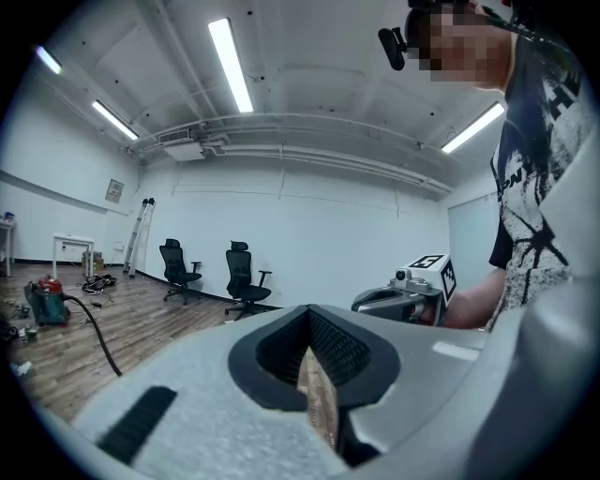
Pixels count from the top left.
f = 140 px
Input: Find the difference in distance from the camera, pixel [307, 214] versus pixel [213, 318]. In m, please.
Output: 0.96 metres.
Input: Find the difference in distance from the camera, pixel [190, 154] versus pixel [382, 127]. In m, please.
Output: 0.64 metres.
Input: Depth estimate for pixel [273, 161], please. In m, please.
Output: 2.72 metres.
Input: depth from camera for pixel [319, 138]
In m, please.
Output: 2.51 metres.
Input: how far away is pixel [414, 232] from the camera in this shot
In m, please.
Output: 2.73 metres.
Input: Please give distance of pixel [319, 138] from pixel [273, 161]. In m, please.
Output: 1.05 metres.
